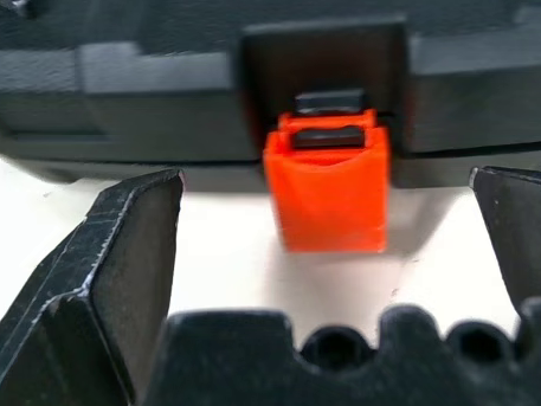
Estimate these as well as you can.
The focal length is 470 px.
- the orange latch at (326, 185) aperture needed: 1.1 inches
